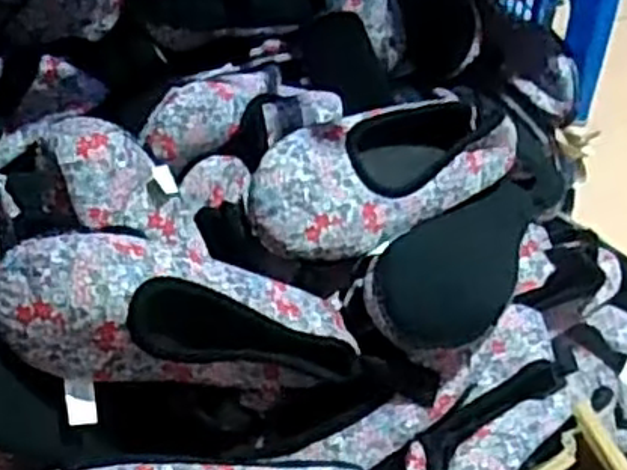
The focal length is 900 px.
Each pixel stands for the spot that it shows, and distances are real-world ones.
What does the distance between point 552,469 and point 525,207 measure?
0.238 m

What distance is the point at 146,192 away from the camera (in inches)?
24.63

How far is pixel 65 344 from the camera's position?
0.545 meters

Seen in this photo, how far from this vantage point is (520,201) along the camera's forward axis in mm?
805

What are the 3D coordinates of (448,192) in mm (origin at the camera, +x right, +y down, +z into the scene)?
(107, -34, 733)

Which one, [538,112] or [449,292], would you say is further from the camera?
[538,112]

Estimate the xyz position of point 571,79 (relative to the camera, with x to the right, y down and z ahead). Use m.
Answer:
(0.256, -0.155, 0.924)

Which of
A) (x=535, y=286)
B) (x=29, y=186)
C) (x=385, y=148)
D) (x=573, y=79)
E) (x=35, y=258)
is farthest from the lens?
(x=573, y=79)

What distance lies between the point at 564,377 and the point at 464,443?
111 millimetres

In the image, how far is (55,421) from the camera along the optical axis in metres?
0.574

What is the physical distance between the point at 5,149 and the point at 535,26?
55.5cm

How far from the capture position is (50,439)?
572 millimetres

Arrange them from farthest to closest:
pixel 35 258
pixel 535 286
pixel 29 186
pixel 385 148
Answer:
pixel 535 286
pixel 385 148
pixel 29 186
pixel 35 258

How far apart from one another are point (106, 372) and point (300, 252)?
0.577 feet

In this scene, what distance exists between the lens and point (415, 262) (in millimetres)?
676

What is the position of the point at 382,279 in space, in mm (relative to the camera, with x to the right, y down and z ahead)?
(48, 32, 646)

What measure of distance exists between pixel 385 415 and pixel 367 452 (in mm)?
30

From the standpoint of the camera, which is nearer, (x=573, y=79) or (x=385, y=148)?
(x=385, y=148)

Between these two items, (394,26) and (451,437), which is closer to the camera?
(451,437)

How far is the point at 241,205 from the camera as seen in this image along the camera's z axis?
0.676 metres

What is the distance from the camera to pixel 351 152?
2.266 feet

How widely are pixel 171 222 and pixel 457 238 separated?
0.228 metres

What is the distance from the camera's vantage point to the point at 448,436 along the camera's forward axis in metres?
0.667
